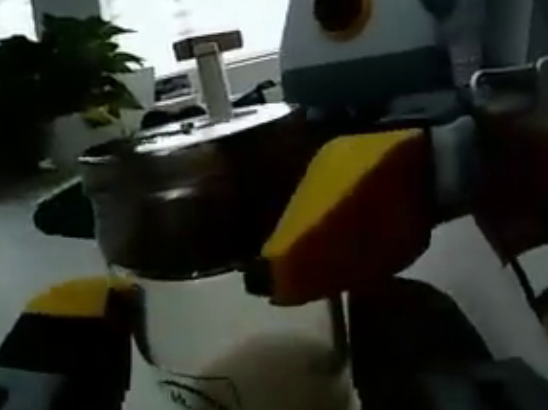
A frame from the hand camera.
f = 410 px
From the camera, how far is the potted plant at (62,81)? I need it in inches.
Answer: The potted plant at (62,81) sits about 29.6in away.
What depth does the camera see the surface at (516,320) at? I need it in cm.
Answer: Looks like 17.7cm.
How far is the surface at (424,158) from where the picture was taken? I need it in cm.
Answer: Depth: 8.2cm.
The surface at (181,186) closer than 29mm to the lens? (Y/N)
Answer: N
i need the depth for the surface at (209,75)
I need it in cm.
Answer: About 103.8cm from the camera.
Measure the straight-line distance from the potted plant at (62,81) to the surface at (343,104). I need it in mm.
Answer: Estimated: 784mm.
